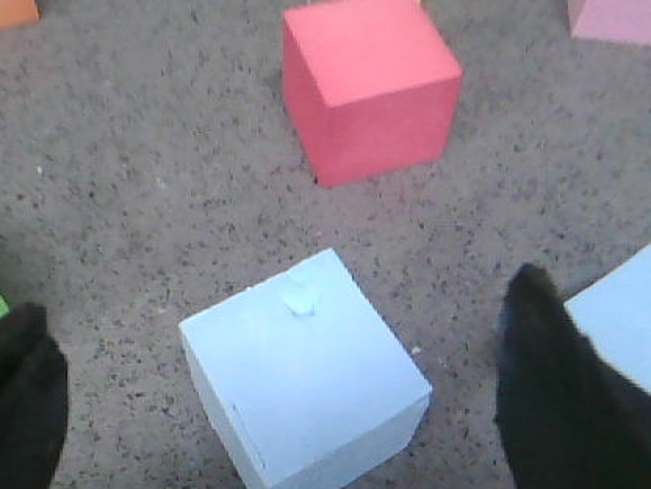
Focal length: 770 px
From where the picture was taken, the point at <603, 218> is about 353 millimetres away.
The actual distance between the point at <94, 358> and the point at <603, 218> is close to 230 millimetres.
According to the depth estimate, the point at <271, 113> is 378 millimetres from the camera.
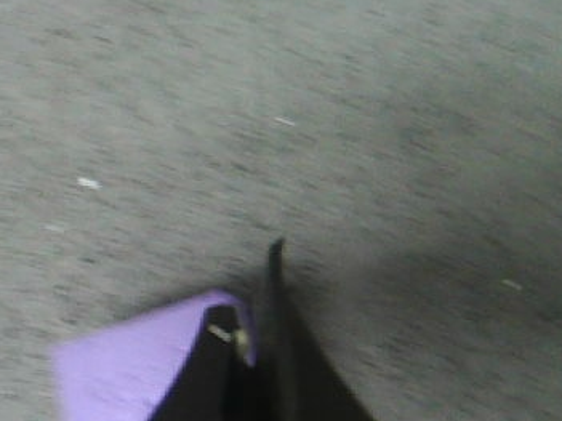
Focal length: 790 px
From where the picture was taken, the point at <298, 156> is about 320 millimetres away.
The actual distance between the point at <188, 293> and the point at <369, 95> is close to 109 millimetres.
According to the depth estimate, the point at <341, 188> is 318 millimetres from the camera.
